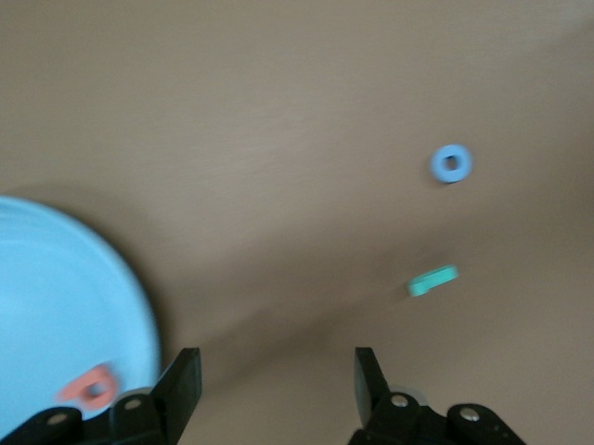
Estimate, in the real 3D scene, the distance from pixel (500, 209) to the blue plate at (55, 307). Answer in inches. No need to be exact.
12 inches

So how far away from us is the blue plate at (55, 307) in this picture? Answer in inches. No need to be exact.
9 inches

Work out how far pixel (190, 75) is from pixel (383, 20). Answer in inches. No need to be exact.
5 inches

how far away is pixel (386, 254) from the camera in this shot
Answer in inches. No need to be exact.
10 inches

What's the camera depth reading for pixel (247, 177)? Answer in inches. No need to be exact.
9 inches

